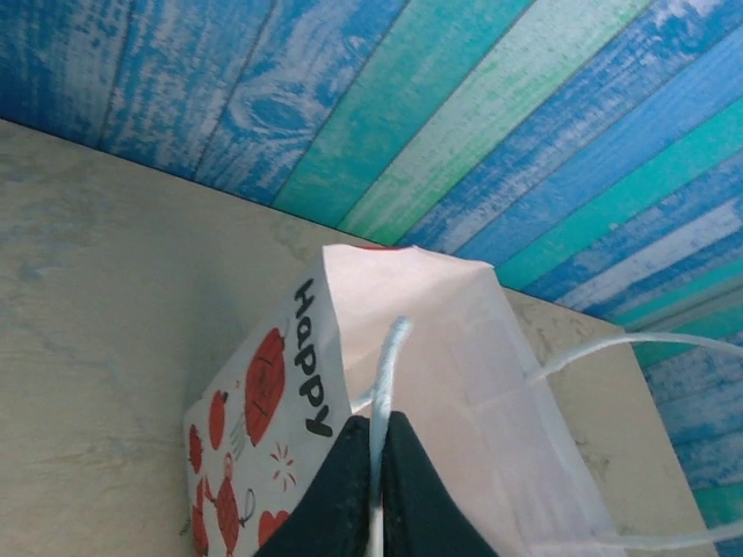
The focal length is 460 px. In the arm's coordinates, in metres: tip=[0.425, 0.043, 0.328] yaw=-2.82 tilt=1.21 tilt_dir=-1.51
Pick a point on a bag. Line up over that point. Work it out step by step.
Bag: at (476, 399)
Spot straight below the gripper: (376, 436)
Gap right in the picture ≈ 0.135 m
Gap up in the picture ≈ 0.074 m
Picture right, in the arm's axes = (cos(yaw), sin(yaw)) = (cos(-2.82), sin(-2.82)) = (-0.949, -0.316)
Picture up, in the arm's axes = (-sin(yaw), cos(yaw)) = (0.316, -0.949)
Move = gap right × picture right + gap up × picture up = 0.135 × (-0.949, -0.316) + 0.074 × (0.316, -0.949) = (-0.105, -0.113) m
Goal = tip + move = (0.425, 0.043) + (-0.105, -0.113) = (0.320, -0.070) m
Length of the move = √((-0.105)² + (-0.113)²) = 0.154 m
Lined up already (within 0.02 m)? 0.154 ≥ 0.02, so no
